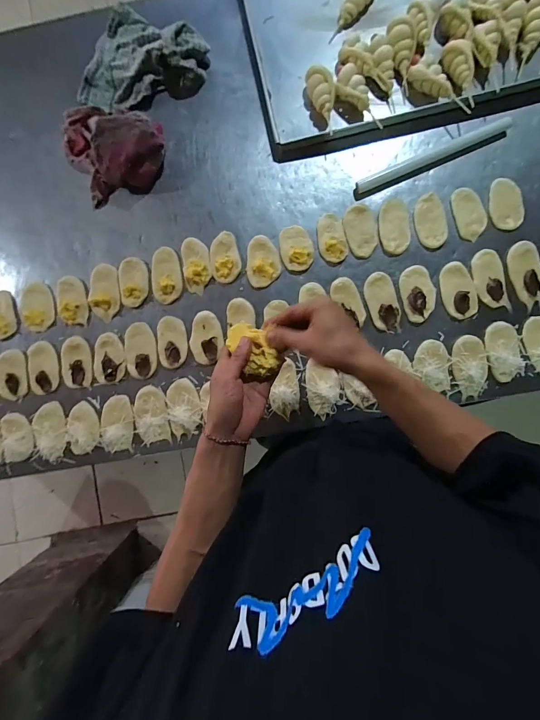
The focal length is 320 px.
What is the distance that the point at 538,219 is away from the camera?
51.3cm

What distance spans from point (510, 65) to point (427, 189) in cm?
26.2

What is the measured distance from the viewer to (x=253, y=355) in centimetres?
41.1

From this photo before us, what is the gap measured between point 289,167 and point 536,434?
4.855 feet

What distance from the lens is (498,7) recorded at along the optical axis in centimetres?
46.4

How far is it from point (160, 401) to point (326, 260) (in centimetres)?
39.0

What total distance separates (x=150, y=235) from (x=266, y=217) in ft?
0.739

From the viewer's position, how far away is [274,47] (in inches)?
21.94

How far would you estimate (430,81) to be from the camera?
0.494 meters

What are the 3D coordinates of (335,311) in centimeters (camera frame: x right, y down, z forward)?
(7.8, -6.0, 36.9)

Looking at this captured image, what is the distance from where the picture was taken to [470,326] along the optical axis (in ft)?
1.764

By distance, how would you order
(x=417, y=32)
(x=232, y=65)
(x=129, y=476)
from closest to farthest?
(x=417, y=32), (x=232, y=65), (x=129, y=476)

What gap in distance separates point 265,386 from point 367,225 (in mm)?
353

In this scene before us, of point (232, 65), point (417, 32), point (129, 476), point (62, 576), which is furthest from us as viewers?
point (129, 476)

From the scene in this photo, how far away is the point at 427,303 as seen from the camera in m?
0.535

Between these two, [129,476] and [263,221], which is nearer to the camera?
[263,221]

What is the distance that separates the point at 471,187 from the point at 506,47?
240 mm

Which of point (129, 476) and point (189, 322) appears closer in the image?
point (189, 322)

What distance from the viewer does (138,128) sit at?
0.522 metres

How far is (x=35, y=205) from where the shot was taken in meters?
0.611

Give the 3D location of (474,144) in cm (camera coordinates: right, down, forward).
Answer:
(37.2, -39.4, 52.3)

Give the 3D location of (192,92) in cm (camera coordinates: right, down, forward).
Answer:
(-14.9, -51.6, 56.7)

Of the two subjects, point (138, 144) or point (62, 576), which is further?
point (62, 576)
